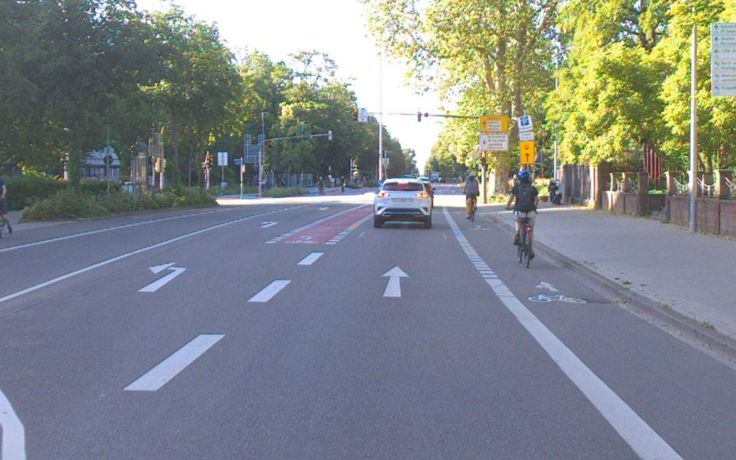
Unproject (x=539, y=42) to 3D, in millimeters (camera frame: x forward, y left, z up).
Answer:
(66216, -10585, 11049)

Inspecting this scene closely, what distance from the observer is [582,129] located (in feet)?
143

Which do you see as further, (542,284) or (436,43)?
(436,43)

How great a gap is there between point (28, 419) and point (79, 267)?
12262 mm

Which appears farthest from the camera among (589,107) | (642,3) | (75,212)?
(642,3)

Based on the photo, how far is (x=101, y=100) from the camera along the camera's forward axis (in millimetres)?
43261

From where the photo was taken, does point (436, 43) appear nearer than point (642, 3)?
No

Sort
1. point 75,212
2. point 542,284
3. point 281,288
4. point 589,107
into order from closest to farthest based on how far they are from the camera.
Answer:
point 281,288 → point 542,284 → point 589,107 → point 75,212

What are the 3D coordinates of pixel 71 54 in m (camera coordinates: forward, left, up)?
(41.09, 11.25, 6.37)

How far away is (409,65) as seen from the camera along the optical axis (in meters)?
71.5

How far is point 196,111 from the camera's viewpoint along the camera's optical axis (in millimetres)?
60452

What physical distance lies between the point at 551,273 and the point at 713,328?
747 cm

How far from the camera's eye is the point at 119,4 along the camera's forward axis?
42.6 metres

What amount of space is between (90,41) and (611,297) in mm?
31785

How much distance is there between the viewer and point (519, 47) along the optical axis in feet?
231

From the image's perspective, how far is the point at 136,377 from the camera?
856 centimetres

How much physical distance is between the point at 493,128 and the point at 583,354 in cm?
5984

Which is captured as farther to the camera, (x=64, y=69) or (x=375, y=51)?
(x=375, y=51)

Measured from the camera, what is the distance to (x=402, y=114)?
69953 mm

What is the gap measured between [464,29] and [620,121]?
80.6 feet

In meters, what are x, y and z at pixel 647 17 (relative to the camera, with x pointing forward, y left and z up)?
(48.44, -12.71, 9.22)

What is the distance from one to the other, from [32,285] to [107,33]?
2746cm

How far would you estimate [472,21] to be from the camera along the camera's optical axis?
65125mm
